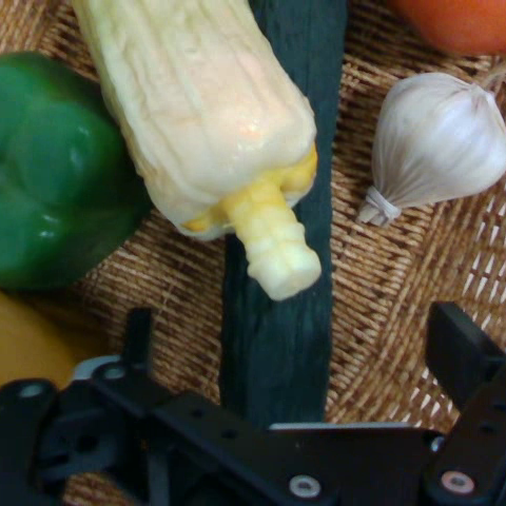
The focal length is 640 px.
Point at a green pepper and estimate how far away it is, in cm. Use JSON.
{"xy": [21, 169], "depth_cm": 18.6}
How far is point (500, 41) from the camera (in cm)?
21.6
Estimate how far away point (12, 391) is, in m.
0.130
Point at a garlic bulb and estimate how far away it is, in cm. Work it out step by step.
Location: (438, 137)
Edge pixels: (430, 204), (457, 78)
Span in pixels = sqrt((457 - 430)^2 + (204 - 78)^2) = 129 px
Actual span: about 4.5 cm
Depth = focal length * actual span / span in pixels = 640 * 4.5 / 129 = 22.3 cm
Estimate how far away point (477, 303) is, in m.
0.239
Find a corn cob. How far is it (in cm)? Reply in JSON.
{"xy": [206, 116], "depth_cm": 16.5}
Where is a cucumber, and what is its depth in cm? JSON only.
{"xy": [286, 348], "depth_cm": 19.0}
